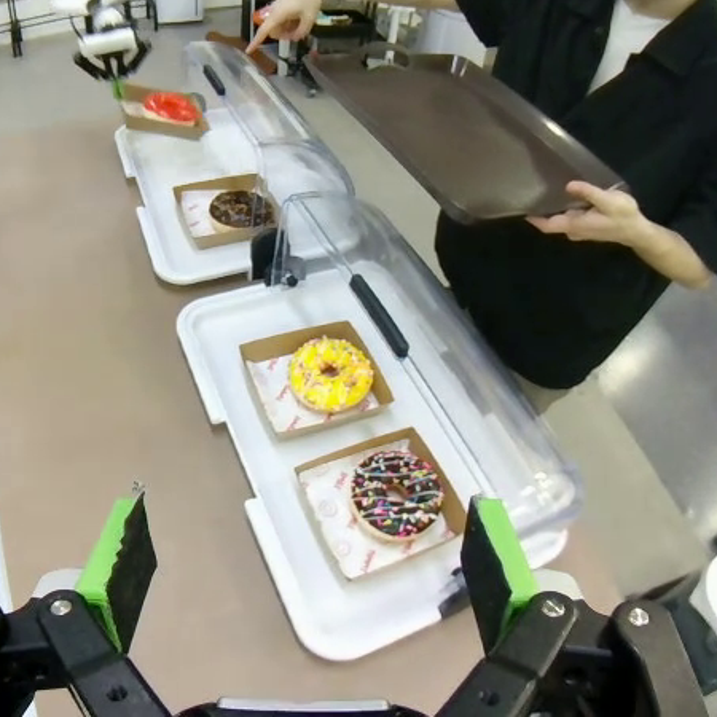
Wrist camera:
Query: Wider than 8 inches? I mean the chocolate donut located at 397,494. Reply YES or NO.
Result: NO.
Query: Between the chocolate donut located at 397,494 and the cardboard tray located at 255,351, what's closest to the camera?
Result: chocolate donut
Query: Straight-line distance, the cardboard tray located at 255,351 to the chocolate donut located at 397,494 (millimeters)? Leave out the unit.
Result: 237
